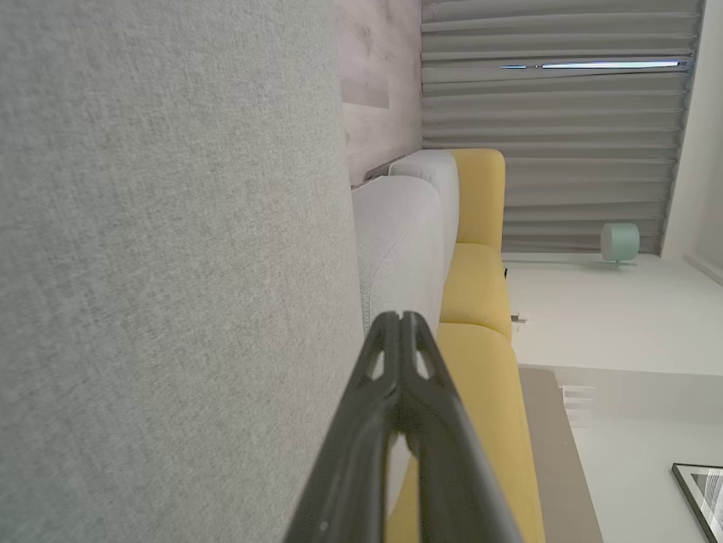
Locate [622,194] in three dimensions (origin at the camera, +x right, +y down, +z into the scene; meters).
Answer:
(2.135, -0.631, 3.265)

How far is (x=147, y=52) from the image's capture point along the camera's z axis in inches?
5.90

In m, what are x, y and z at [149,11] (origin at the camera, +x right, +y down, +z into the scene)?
(-0.073, -0.090, 0.151)

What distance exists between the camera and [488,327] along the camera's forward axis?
1.727 metres

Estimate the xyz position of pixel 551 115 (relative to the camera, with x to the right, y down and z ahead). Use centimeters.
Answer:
(149.8, -123.1, 322.7)

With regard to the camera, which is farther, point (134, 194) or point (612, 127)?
point (612, 127)

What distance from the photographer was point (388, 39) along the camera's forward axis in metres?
2.175

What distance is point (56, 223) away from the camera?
0.393 ft

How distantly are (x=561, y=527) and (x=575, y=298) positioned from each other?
178.1 centimetres

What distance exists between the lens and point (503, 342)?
160.7 cm

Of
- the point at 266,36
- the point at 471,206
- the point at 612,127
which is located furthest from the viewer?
the point at 612,127

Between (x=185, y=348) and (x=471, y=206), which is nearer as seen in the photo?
(x=185, y=348)

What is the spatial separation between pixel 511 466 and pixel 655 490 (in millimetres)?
982

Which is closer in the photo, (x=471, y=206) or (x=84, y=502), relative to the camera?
(x=84, y=502)

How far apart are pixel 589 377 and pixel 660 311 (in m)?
0.929

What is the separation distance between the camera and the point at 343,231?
0.366 metres

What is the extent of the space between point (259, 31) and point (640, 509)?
1.900 meters

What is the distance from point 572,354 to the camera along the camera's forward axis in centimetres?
198.8

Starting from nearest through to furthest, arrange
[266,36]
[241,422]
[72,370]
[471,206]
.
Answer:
[72,370]
[241,422]
[266,36]
[471,206]

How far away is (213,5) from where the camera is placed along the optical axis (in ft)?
0.611

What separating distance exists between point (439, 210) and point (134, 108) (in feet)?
4.575

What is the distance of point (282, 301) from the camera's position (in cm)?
24.3

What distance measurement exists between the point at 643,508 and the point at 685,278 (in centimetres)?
207.1
